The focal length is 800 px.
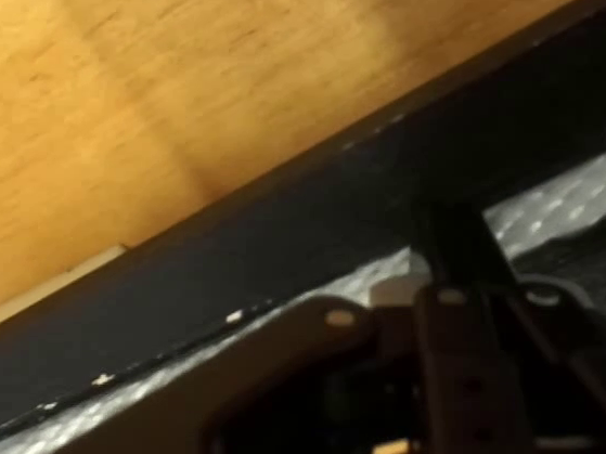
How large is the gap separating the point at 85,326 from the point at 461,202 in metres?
0.098

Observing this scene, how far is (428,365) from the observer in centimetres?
10.3

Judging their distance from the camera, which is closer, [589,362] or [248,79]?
[589,362]

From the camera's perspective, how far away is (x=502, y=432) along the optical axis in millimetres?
90

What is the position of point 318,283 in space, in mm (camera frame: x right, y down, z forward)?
(3, 13, 182)

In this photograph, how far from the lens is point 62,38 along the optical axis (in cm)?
22.3

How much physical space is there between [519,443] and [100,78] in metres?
0.175

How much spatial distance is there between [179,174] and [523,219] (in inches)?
4.44

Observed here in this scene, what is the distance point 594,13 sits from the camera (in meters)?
0.142

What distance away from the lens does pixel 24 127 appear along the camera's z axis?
0.240 metres

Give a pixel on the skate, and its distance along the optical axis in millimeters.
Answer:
(307, 231), 176 millimeters

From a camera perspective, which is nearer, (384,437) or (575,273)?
(384,437)

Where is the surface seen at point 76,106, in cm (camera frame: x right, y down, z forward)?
(-6.7, -3.6, 23.4)

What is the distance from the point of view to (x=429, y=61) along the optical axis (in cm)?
21.0

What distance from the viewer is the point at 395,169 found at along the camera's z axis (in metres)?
0.165

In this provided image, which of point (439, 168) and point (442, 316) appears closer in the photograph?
point (442, 316)

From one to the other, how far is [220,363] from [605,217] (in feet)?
0.302

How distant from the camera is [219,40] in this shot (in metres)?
0.216
